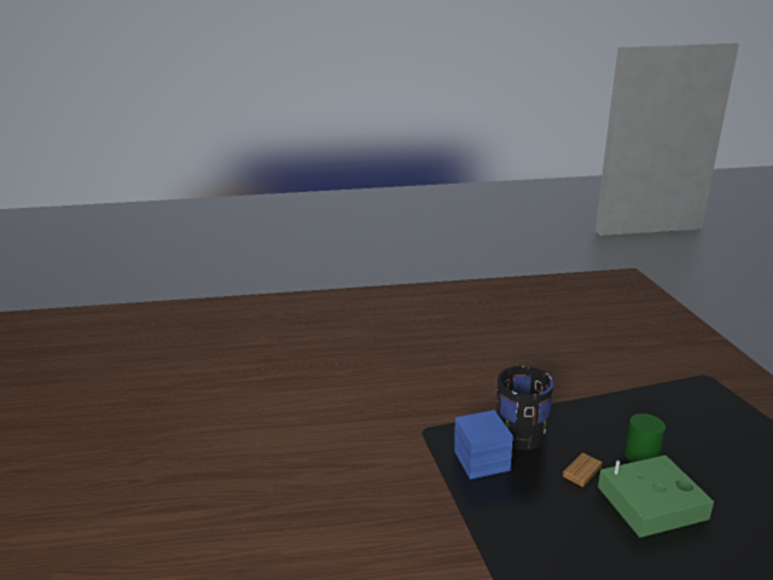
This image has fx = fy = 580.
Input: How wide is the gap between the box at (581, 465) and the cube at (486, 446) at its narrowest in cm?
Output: 7.4
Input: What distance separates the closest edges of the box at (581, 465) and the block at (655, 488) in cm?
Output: 1.5
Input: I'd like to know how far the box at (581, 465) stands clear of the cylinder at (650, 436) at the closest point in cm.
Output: 4.7
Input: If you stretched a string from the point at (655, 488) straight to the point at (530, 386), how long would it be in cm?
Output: 22.5
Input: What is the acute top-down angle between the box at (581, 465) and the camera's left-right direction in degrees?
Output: 45
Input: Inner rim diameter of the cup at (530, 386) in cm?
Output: 7.3
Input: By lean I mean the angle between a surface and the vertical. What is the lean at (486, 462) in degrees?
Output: 0
